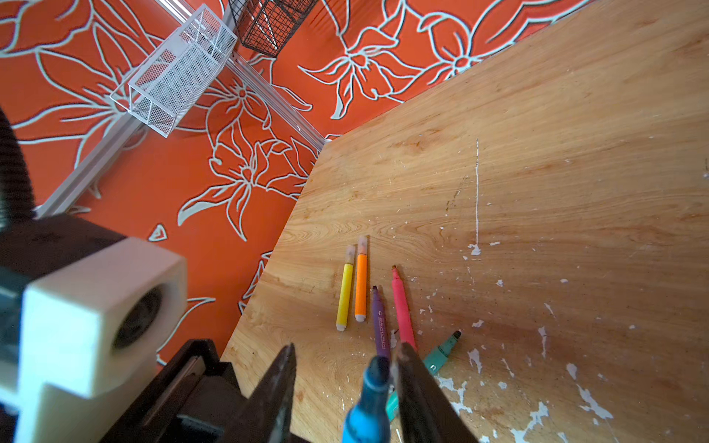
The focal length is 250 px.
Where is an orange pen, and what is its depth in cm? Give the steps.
Pixel: (360, 287)
Endpoints: (360, 321), (362, 236)
Size in the image = sqrt((362 - 360)^2 + (321 - 236)^2) = 85 px
Real size: about 13.8 cm
Depth = focal length * real size / size in the image = 250 * 13.8 / 85 = 40.6 cm
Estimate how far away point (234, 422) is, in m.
0.060
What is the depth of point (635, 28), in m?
0.285
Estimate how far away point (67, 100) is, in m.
0.511
